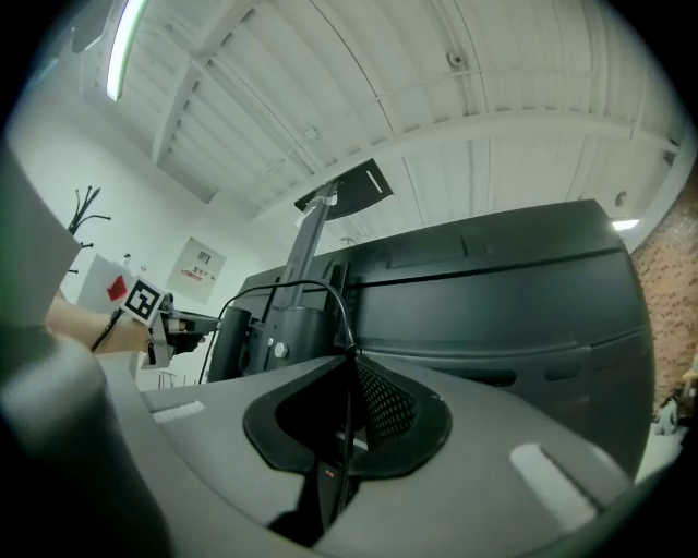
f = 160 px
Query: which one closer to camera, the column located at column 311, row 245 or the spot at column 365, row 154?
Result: the column located at column 311, row 245
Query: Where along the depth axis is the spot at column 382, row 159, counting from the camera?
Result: 42.0 inches
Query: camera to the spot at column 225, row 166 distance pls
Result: 52.1 inches
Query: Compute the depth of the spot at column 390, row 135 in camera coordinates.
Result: 40.0 inches
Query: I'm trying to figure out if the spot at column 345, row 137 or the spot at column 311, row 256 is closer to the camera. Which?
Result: the spot at column 311, row 256
